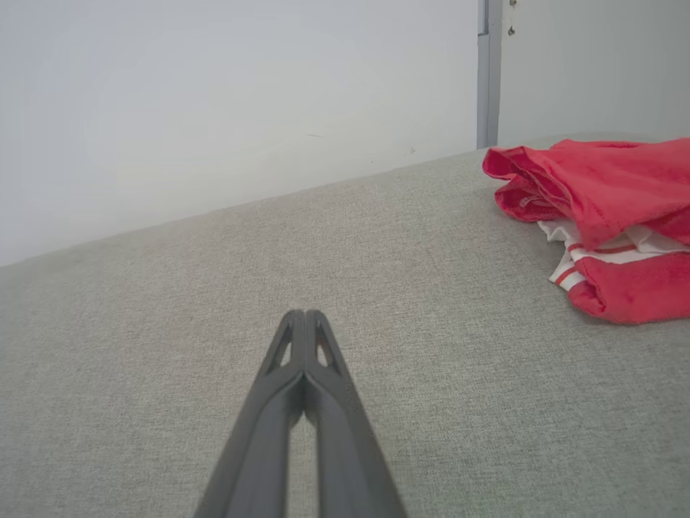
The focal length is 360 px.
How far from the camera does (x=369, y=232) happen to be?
308 millimetres

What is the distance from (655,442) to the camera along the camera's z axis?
158mm

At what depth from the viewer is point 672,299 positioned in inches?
8.00

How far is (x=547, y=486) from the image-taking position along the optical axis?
0.499 ft

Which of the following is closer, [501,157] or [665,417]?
[665,417]

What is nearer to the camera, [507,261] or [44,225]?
[507,261]

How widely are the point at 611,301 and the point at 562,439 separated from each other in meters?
0.08

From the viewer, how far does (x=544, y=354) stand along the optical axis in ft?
0.64

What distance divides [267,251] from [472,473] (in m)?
0.22

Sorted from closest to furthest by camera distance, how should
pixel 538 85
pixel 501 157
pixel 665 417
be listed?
pixel 665 417 → pixel 501 157 → pixel 538 85

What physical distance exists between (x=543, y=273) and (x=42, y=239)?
779 mm

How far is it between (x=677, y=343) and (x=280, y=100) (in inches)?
20.35

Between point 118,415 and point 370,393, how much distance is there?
0.524 feet

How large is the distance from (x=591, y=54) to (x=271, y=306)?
67.5cm

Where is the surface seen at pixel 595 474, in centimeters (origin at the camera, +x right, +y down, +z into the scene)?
(10.1, 8.8, 15.3)

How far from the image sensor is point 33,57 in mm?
453

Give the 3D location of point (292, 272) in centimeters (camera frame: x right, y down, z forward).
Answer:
(-4.2, 1.1, 28.2)

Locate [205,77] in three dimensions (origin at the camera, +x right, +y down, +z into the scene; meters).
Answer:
(-0.205, -0.270, 0.503)

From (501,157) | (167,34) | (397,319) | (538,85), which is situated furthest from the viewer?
(538,85)

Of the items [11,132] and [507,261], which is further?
[11,132]

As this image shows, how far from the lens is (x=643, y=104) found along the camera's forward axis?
0.65 m

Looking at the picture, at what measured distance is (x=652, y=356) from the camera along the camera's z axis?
0.19 metres

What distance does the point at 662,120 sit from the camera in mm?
668
